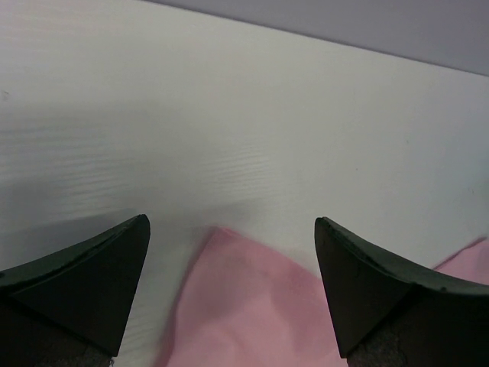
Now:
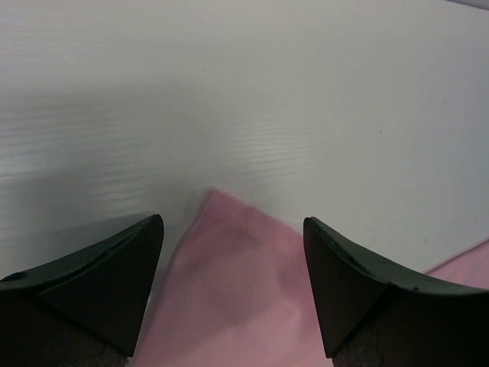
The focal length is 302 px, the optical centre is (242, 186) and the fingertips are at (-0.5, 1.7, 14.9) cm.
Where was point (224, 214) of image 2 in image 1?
[224, 247]
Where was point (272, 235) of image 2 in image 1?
[268, 263]
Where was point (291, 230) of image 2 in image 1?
[286, 258]
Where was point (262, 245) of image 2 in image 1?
[260, 273]
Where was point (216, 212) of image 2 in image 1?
[218, 246]
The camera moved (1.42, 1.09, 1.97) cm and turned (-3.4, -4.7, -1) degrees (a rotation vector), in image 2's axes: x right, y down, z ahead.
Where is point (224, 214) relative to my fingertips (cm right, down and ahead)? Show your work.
Same point in image 1: (224, 247)
Lens distortion: small
With the camera's turn undone = (224, 247) rotated by (3.4, 4.7, 1) degrees = (248, 228)
Parallax in x = 248 - 224 = 24 px
Pixels from centre = 248 - 242 = 6 px
Depth = (focal length · move right - pixels from centre · move ahead) / parallax = (302 · 1.42 - 6 · 1.97) / 24 = (428.84 - 11.82) / 24 = 417.02 / 24 = 17.4 cm
Right of the camera = (x - centre x) · depth / focal length = (224 - 242) · 17.4 / 302 = -1.0 cm
Down from the camera = (y - centre y) · depth / focal length = (214 - 186) · 17.4 / 302 = 1.6 cm
From the fingertips = (right, down, depth) - fingertips = (-1.0, 1.6, 17.4) - (-0.5, 1.7, 14.9) = (-0.5, -0.1, 2.5) cm
Would closing now pinch that exact spot? no
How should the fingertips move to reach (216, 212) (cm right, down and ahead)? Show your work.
Same point in image 1: (218, 246)
Lens distortion: small
With the camera's turn undone = (218, 246) rotated by (3.4, 4.7, 1) degrees = (242, 227)
Parallax in x = 242 - 216 = 26 px
Pixels from centre = 242 - 242 = 0 px
Depth = (focal length · move right - pixels from centre · move ahead) / parallax = (302 · 1.42 - 0 · 1.97) / 26 = (428.84 - 0) / 26 = 428.84 / 26 = 16.5 cm
Right of the camera = (x - centre x) · depth / focal length = (216 - 242) · 16.5 / 302 = -1.4 cm
Down from the camera = (y - centre y) · depth / focal length = (212 - 186) · 16.5 / 302 = 1.4 cm
From the fingertips = (right, down, depth) - fingertips = (-1.4, 1.4, 16.5) - (-0.5, 1.7, 14.9) = (-0.9, -0.3, 1.6) cm
Would closing now pinch that exact spot? maybe
